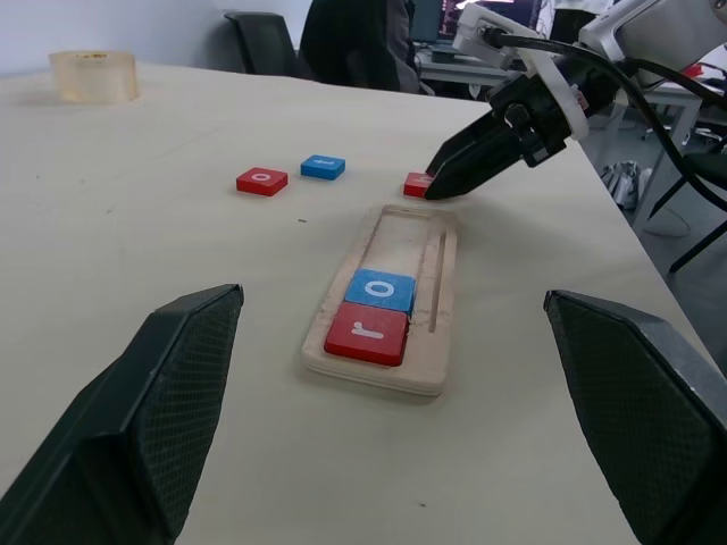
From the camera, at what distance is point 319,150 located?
0.461 meters

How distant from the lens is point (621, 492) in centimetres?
7.3

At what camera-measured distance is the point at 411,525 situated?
0.141 meters

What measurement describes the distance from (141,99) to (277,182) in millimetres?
403

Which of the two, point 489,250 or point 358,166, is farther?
point 358,166

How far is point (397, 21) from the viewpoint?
1008mm

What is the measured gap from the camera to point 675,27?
0.259 metres

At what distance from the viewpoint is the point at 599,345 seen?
8.2 centimetres

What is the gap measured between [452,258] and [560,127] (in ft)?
0.372

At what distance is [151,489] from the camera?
0.061 metres

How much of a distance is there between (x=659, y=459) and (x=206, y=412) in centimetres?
7.4

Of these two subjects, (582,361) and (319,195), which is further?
(319,195)

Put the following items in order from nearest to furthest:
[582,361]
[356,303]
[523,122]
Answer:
[582,361] → [356,303] → [523,122]

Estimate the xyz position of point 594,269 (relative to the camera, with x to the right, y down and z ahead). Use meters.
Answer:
(0.154, -0.004, 0.296)

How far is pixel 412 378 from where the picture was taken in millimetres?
190

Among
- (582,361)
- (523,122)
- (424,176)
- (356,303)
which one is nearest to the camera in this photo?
(582,361)

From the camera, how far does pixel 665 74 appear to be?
0.267m

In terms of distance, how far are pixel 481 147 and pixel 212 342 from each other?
284mm

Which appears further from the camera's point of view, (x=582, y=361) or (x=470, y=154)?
(x=470, y=154)

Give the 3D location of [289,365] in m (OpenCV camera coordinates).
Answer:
(-0.033, 0.040, 0.200)

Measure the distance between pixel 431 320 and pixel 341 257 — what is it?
0.083 meters

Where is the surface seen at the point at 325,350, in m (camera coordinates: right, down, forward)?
(-0.017, 0.033, 0.197)

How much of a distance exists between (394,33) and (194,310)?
1101 millimetres
